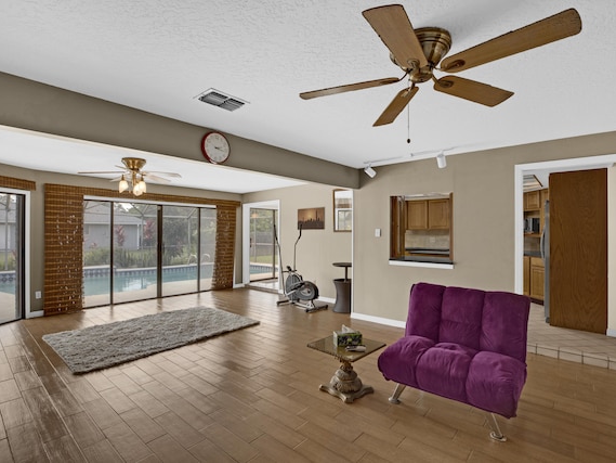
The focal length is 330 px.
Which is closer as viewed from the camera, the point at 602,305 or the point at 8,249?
the point at 602,305

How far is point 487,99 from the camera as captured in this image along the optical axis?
5.83 ft

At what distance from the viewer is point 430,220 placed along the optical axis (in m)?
6.85

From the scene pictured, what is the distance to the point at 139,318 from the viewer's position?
201 inches

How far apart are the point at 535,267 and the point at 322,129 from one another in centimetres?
498

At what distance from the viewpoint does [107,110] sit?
250 centimetres

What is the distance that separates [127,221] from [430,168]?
5.60 meters

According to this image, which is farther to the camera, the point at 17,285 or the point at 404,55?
the point at 17,285

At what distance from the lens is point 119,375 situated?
315cm

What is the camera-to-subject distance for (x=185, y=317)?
204 inches

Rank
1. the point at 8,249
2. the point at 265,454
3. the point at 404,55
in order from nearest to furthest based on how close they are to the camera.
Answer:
1. the point at 404,55
2. the point at 265,454
3. the point at 8,249

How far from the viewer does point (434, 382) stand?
2302 millimetres

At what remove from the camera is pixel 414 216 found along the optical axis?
7.09m

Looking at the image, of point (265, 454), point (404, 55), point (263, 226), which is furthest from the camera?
point (263, 226)

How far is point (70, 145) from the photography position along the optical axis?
3725 mm

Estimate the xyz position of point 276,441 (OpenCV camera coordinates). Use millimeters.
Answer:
(-209, 1390, 2175)

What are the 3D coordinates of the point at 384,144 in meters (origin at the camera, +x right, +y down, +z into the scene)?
(0.91, -1.03, 3.92)

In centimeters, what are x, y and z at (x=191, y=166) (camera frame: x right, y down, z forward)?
(-173, -96, 484)

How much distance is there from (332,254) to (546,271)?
332 cm

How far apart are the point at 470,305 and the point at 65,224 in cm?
615

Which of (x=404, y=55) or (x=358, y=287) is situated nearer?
(x=404, y=55)

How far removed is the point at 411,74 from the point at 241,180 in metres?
4.93

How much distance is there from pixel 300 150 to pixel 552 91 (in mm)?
2524
